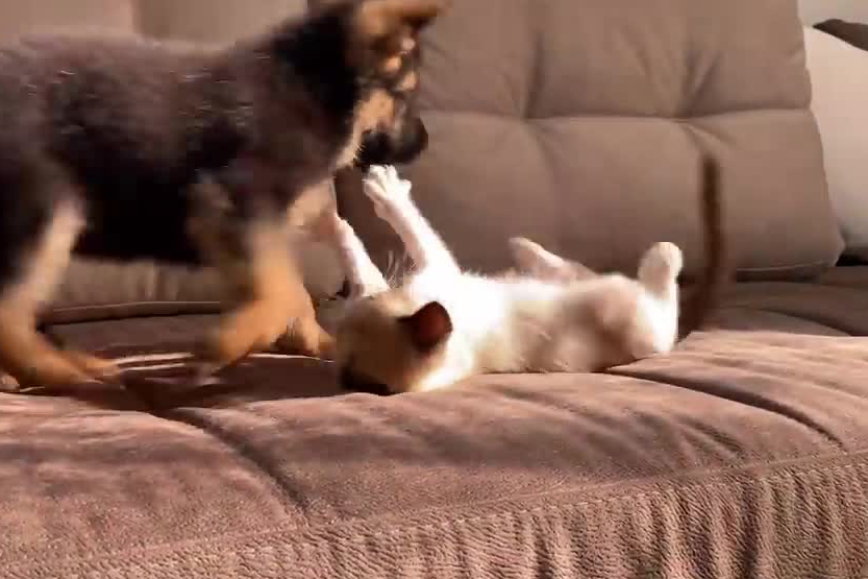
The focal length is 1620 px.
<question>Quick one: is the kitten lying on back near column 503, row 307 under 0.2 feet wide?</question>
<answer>no</answer>
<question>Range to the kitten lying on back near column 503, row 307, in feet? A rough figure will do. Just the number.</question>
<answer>5</answer>
